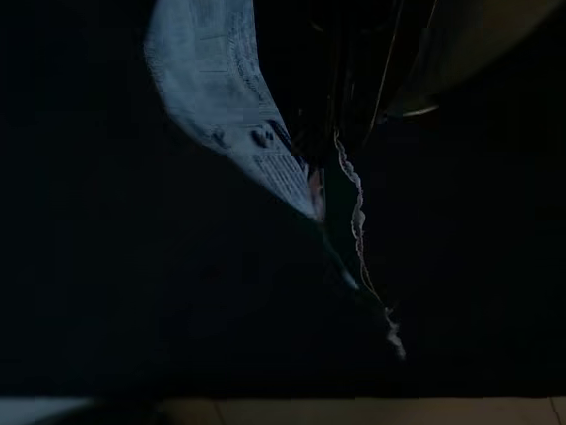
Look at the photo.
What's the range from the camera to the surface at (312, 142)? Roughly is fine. 9 centimeters or so.
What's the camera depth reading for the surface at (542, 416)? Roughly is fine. Around 77 centimeters.
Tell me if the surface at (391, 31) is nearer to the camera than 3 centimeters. No
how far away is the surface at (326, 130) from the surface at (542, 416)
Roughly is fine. Approximately 95 centimeters.
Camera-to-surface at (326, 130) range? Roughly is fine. Approximately 8 centimeters.
